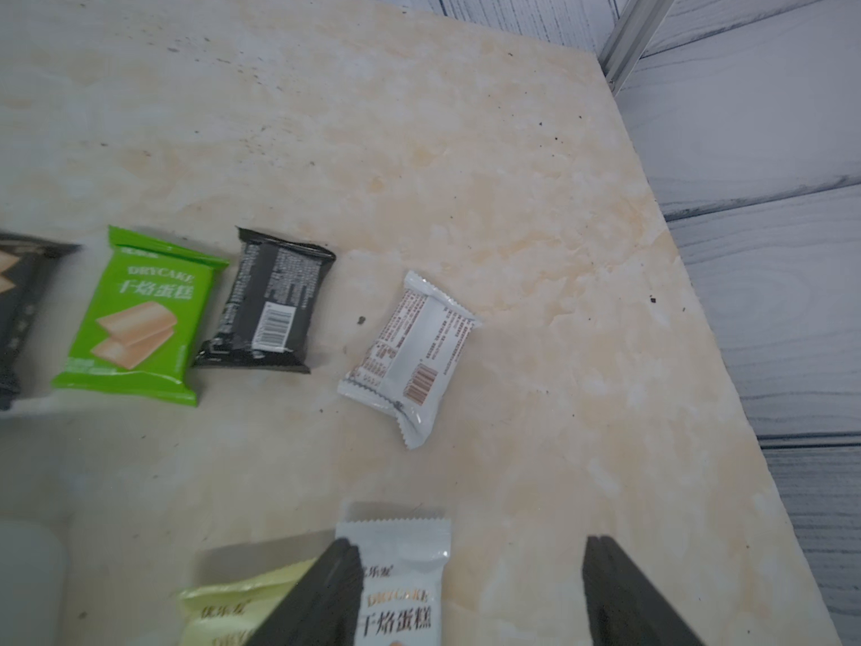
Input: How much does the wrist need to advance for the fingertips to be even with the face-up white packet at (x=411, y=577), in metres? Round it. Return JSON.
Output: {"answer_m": 0.04}
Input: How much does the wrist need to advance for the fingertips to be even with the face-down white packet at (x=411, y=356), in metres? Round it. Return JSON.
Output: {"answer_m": 0.12}
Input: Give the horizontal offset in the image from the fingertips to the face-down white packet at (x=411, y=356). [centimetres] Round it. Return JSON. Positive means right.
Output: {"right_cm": -4}
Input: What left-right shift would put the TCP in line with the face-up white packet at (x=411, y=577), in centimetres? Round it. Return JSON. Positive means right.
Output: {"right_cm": -3}
